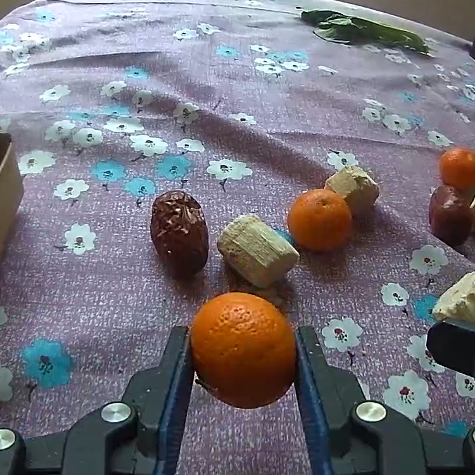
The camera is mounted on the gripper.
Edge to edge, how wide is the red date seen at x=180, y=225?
It measures about 0.028 metres.
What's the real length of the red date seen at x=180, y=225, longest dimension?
Roughly 0.044 metres at its longest.
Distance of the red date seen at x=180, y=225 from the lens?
Looks like 0.180 metres.
